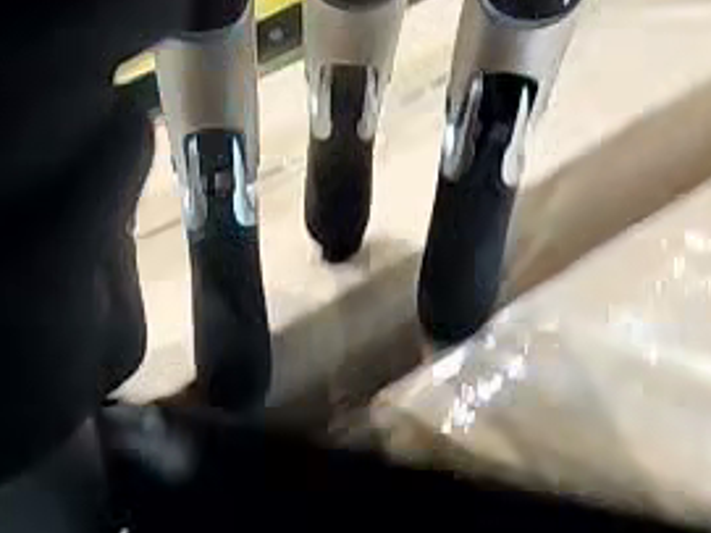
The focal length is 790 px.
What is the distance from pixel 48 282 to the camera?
69 mm

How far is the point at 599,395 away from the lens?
0.387ft

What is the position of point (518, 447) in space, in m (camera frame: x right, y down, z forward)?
(0.022, 0.025, 0.112)

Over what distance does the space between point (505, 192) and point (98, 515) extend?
0.069m

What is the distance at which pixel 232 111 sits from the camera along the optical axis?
0.117 meters

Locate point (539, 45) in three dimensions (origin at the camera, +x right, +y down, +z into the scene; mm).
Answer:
(23, -28, 105)

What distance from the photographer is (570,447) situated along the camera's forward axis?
111 millimetres

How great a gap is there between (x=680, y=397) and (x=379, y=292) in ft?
0.159

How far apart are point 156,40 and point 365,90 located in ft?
0.208

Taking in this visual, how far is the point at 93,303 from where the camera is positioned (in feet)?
0.250

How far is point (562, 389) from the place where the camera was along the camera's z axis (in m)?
0.120

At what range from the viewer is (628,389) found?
11.8 centimetres

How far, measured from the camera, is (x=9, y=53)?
0.180 ft

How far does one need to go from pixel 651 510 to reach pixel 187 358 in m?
0.074

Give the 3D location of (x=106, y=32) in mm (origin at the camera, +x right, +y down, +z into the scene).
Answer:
(-19, -18, 60)

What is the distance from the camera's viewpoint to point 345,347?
131 mm

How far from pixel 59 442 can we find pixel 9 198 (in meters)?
0.030
